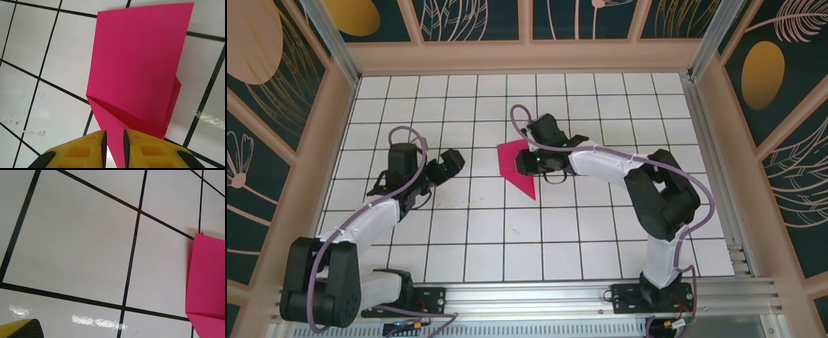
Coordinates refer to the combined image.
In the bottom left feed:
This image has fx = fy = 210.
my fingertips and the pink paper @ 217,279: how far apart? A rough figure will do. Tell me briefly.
About 193 mm straight-line.

